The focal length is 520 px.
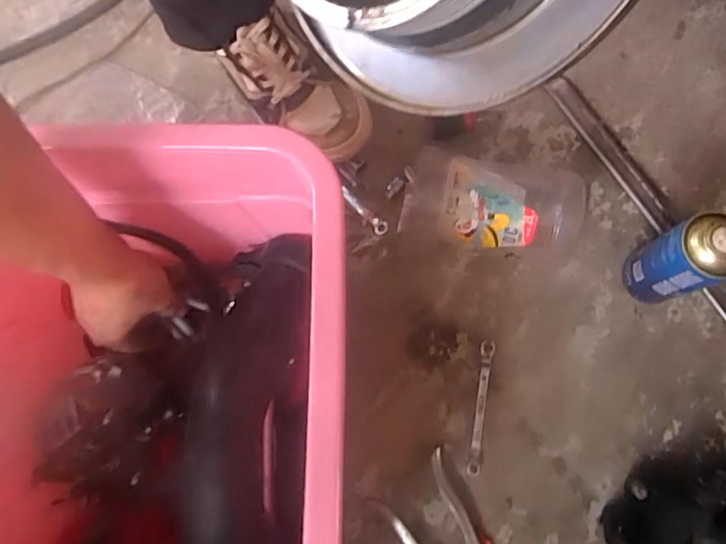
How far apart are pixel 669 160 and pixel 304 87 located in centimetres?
46.0

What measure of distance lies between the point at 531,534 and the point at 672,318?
11.39 inches

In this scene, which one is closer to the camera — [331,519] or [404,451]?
[331,519]

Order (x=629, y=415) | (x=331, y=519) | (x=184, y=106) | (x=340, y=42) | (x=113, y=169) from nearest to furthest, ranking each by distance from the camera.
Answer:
(x=340, y=42) < (x=331, y=519) < (x=113, y=169) < (x=629, y=415) < (x=184, y=106)

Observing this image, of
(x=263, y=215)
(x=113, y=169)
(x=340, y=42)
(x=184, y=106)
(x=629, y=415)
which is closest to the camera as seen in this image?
(x=340, y=42)

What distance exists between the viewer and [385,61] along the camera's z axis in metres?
0.26

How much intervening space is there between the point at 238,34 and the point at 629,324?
553mm

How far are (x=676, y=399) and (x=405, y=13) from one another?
55.4 centimetres

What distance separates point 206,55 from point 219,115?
9.8cm

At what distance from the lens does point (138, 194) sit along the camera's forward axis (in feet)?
1.42

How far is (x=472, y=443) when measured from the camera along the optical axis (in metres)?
0.57

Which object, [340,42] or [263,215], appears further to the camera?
[263,215]

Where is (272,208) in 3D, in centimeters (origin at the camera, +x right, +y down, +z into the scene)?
(-7.5, -5.6, 46.3)

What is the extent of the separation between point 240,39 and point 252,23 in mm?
22

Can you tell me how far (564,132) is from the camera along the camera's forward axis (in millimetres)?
627

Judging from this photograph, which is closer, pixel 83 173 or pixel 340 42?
pixel 340 42

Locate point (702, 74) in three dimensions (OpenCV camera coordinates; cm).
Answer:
(46.2, -26.9, 63.0)

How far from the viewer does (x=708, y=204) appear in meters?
0.58

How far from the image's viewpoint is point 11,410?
505 mm

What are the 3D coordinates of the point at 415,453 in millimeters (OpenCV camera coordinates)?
(61, 195, 576)

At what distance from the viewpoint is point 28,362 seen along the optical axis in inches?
20.64

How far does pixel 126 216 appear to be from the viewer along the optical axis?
1.543 feet

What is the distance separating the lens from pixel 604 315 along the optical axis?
0.58 metres
